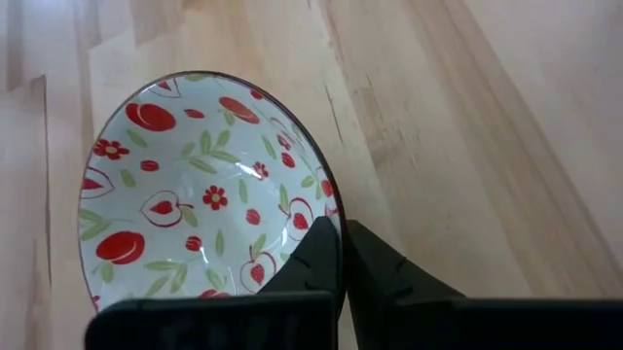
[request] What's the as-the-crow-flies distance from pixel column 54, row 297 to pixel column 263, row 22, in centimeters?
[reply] About 25.6 cm apart.
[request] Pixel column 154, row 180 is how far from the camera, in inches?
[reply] Looks like 6.0 in.
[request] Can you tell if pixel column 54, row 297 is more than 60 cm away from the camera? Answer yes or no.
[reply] No
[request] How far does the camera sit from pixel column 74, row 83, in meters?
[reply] I'd estimate 0.285 m.
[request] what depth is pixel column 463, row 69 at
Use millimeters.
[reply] Estimated at 200 mm.
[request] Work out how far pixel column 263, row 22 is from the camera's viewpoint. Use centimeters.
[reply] Approximately 25.1 cm.
